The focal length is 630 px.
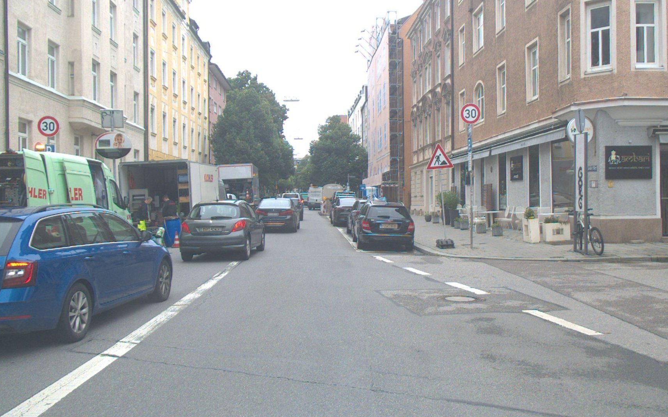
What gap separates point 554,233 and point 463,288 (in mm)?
9266

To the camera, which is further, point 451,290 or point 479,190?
point 479,190

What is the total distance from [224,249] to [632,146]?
11786 millimetres

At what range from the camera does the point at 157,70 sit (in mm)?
46314

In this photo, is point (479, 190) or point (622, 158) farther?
point (479, 190)

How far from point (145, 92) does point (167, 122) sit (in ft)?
22.4

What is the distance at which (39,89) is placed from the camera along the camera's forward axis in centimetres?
2602

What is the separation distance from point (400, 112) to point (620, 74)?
40.6m

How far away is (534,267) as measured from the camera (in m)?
13.7

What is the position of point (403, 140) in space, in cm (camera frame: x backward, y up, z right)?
(-5451, 565, 611)

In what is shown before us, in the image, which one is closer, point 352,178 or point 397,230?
point 397,230

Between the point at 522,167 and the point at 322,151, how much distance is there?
56.3 meters

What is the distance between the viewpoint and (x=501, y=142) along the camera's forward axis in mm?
26881

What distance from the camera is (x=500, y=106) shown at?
27.3m

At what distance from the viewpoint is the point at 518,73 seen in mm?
24513

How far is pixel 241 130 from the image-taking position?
64655 mm

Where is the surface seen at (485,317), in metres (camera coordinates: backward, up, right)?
(-8.13, -1.35, 1.98)

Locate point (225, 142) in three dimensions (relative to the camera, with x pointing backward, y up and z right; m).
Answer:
(-64.25, 6.44, -11.02)

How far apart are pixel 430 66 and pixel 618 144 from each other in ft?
86.2

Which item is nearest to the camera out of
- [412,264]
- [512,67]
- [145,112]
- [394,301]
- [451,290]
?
[394,301]

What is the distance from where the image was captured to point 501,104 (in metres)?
27.3

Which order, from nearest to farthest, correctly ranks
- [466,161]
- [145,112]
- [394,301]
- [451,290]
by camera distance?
[394,301]
[451,290]
[466,161]
[145,112]

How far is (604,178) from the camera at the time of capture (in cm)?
1774
